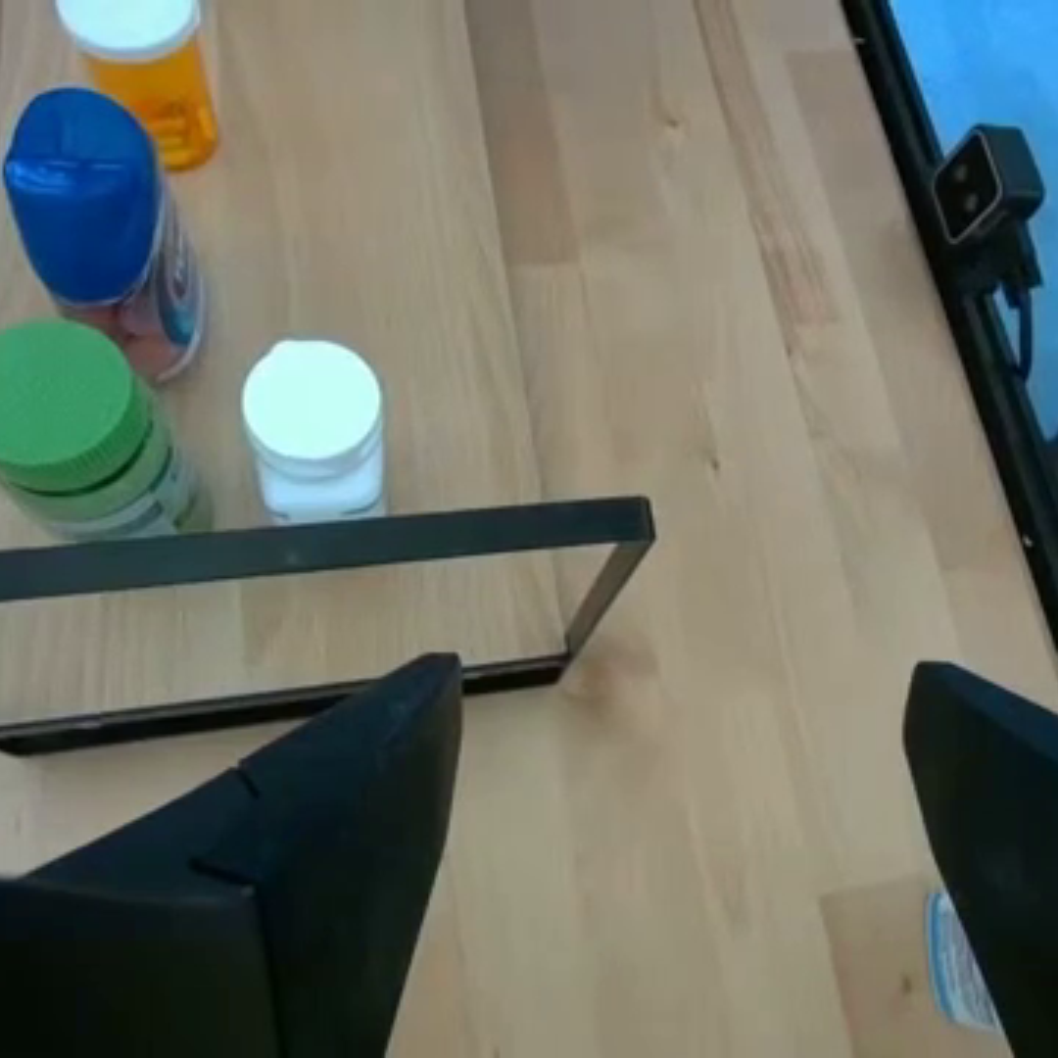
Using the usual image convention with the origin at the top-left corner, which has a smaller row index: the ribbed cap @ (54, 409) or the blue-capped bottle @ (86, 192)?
the blue-capped bottle
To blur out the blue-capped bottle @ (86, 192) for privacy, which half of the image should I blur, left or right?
left
